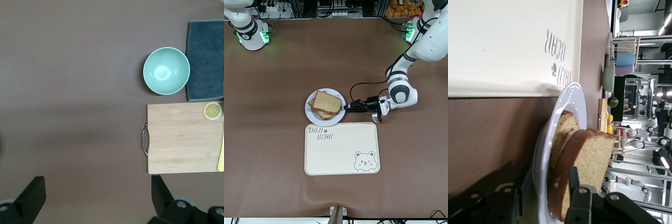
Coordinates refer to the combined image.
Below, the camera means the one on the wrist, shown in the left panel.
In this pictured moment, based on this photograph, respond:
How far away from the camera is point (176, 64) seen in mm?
538

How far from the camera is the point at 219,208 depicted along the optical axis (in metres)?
0.10

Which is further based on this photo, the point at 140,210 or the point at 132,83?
the point at 140,210

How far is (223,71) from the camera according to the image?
0.56 meters

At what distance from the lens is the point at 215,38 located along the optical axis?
54.4 centimetres

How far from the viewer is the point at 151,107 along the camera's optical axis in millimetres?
572

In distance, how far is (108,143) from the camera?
60.3cm

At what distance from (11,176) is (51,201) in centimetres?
16.8

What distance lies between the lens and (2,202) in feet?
2.11

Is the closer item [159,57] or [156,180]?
[156,180]

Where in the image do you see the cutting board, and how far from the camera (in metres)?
(184, 140), 0.588 metres

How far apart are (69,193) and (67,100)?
33.0 cm

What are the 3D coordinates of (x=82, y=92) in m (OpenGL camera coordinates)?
(-0.095, 0.063, -0.577)

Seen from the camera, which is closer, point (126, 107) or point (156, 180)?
point (156, 180)

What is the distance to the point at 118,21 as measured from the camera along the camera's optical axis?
542 millimetres

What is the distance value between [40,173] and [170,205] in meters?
0.61

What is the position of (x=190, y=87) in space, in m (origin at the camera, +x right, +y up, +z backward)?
(0.246, 0.077, -0.568)

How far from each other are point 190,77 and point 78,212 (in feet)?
1.98
